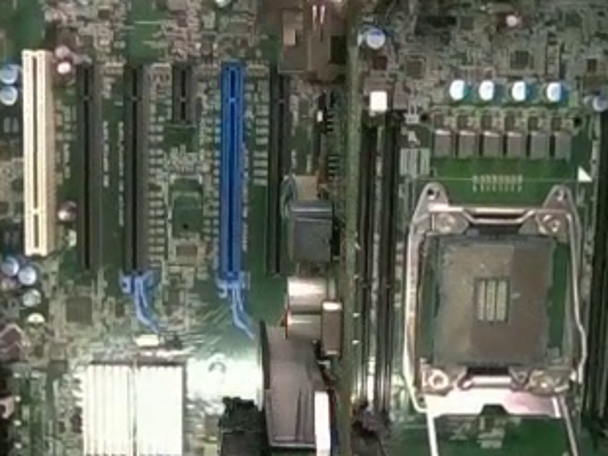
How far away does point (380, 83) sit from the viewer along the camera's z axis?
0.327 m

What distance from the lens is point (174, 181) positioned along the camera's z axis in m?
0.331

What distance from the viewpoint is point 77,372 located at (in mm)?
342

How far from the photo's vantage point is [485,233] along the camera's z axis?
1.118 feet

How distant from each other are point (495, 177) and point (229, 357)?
0.462 ft

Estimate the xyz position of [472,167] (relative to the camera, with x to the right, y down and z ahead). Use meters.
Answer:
(0.073, -0.027, 0.338)

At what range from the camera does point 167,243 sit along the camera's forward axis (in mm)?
335

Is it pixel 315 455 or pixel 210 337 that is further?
pixel 210 337

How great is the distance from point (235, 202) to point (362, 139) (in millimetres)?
61

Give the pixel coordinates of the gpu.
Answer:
[298,302]

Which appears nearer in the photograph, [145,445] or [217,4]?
[217,4]

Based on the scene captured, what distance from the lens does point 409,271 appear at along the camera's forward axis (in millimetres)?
342

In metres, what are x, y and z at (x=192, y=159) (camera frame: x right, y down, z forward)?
(-0.048, -0.030, 0.331)

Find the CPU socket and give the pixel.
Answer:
(493,294)

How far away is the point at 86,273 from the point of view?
0.334 metres

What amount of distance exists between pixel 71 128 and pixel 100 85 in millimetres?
23

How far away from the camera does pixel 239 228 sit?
33.4 cm

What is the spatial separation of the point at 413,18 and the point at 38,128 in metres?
0.165

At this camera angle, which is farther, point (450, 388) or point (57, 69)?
point (450, 388)
